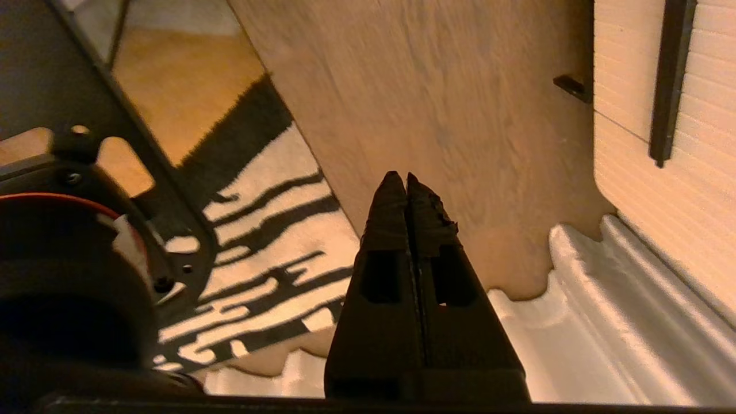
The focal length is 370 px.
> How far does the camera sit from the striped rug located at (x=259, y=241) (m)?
0.713 m.
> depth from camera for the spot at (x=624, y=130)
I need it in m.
0.496 m.
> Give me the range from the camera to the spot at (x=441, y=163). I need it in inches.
27.2 in.
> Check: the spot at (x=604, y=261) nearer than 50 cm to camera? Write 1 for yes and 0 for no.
0
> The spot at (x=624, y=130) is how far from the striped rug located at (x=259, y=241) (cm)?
62.0 cm.
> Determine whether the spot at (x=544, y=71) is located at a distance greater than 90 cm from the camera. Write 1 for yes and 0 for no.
0
